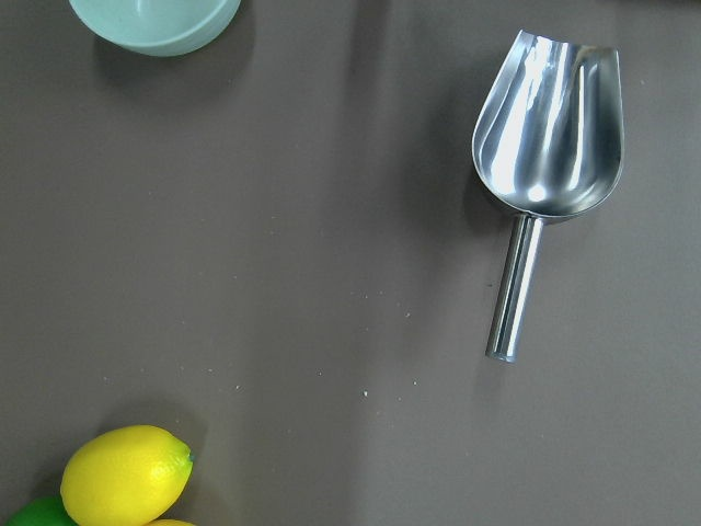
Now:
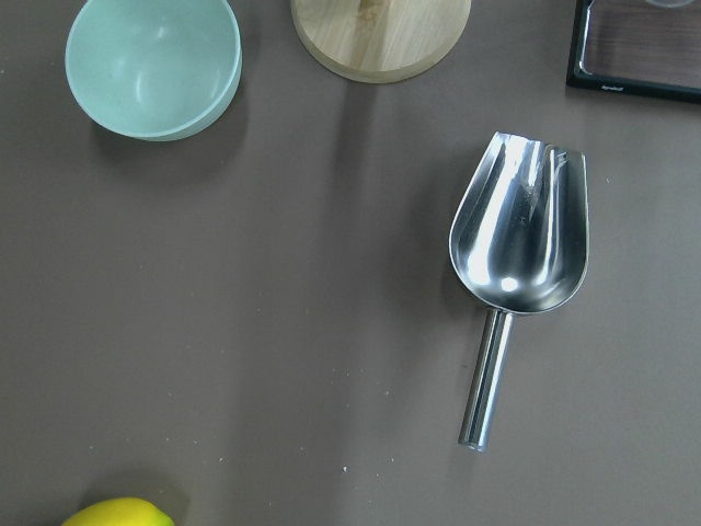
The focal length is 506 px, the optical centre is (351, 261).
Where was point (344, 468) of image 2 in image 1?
[364, 392]
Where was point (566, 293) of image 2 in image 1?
[600, 196]
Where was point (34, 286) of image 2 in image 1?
[41, 216]
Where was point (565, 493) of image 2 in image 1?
[599, 413]
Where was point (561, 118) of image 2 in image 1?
[591, 18]
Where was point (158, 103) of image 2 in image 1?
[160, 20]
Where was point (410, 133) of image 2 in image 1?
[427, 40]
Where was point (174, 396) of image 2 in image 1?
[188, 323]
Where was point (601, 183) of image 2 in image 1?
[636, 86]
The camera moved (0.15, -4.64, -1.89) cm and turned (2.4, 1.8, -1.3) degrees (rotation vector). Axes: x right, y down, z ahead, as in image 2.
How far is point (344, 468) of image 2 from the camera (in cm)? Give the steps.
In image 1: (364, 392)
Lens distortion: small
With the camera's turn undone = (364, 392) rotated by (-2.4, -1.8, 1.3) degrees = (345, 415)
Disparity in y = 415 − 468 = -53 px
Pixels from centre = 415 − 261 = 154 px
Depth = (focal length × move down − pixels from centre × move ahead) ÷ disparity = (506 × (-4.64) − 154 × (-1.89)) ÷ (-53) = (-2347.84 − (-291.06)) ÷ (-53) = -2056.78 ÷ (-53) = 38.8 cm
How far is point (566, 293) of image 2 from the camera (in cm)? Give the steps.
In image 1: (600, 196)
Lens distortion: small
With the camera's turn undone = (600, 196) rotated by (-2.4, -1.8, 1.3) degrees = (581, 224)
Disparity in y = 224 − 293 = -69 px
Pixels from centre = 224 − 261 = -37 px
Depth = (focal length × move down − pixels from centre × move ahead) ÷ disparity = (506 × (-4.64) − (-37) × (-1.89)) ÷ (-69) = (-2347.84 − 69.93) ÷ (-69) = -2417.77 ÷ (-69) = 35.0 cm
